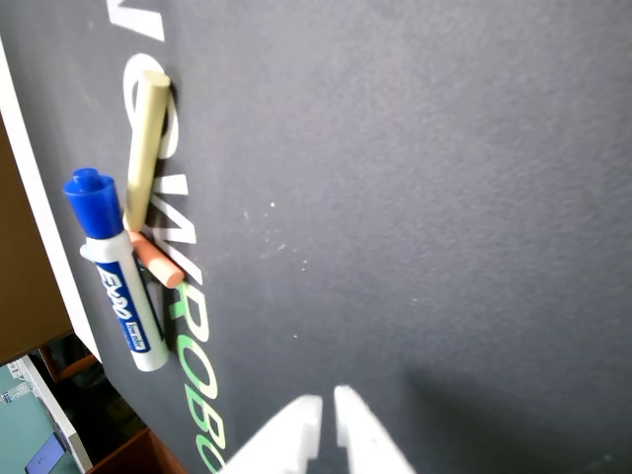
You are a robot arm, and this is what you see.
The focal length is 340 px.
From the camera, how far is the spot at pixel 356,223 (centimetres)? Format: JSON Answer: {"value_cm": 8.8}
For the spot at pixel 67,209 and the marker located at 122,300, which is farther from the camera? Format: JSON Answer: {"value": "spot at pixel 67,209"}
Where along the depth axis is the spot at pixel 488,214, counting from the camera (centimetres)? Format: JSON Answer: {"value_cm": 6.7}
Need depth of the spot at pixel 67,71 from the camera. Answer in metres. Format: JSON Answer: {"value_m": 0.173}
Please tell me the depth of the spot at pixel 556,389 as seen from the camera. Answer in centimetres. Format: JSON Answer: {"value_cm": 7.0}
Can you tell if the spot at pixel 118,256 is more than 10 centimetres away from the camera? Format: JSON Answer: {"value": true}
